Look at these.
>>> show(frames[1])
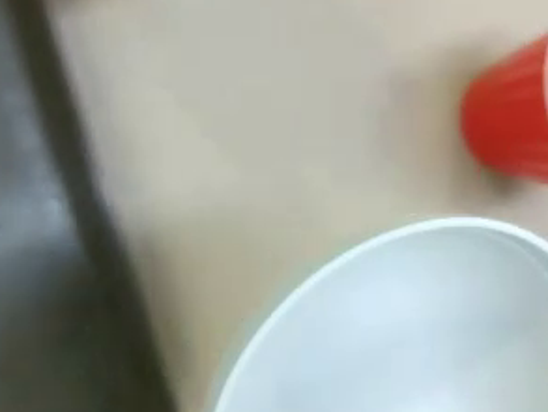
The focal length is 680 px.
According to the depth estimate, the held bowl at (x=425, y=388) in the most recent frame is 6.6 inches from the camera.
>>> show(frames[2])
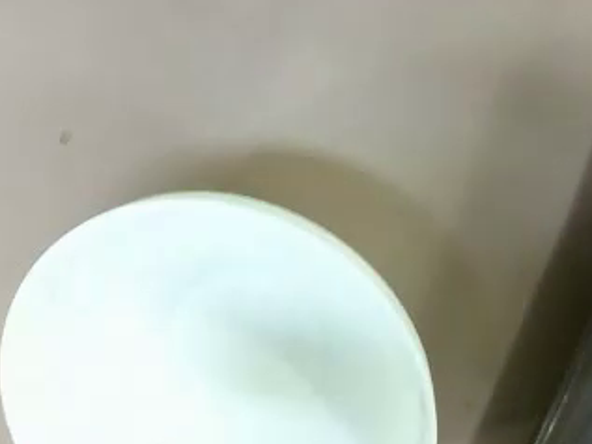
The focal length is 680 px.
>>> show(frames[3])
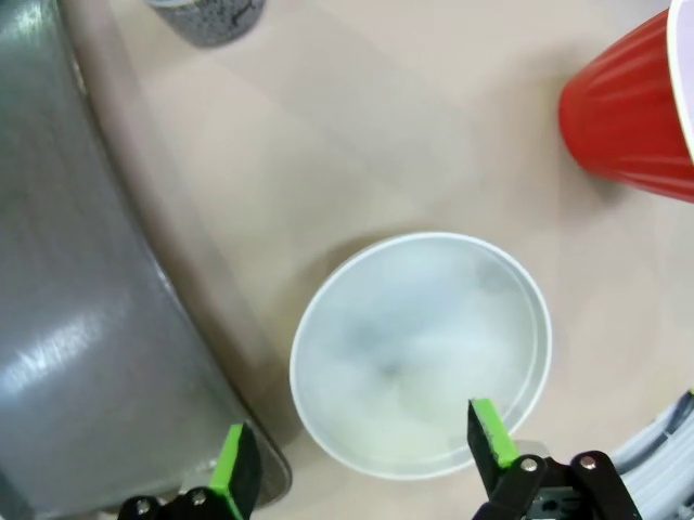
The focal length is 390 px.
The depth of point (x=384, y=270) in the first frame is 6.1 inches.
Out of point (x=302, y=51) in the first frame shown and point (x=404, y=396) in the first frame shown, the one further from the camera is point (x=302, y=51) in the first frame shown.
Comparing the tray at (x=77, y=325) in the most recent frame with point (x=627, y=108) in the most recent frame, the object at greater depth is the tray at (x=77, y=325) in the most recent frame.
